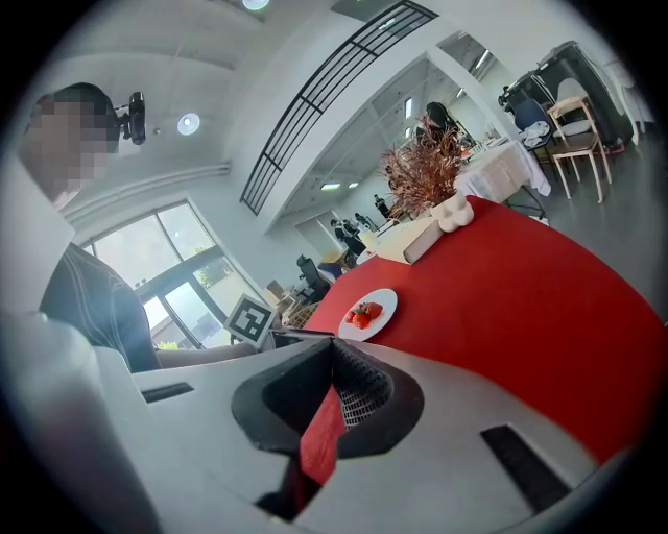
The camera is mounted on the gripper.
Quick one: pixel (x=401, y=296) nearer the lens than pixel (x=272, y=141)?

yes

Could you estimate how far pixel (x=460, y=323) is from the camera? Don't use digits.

sixteen centimetres

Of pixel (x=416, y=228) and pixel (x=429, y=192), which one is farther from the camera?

pixel (x=416, y=228)

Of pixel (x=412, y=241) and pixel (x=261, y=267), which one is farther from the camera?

pixel (x=261, y=267)

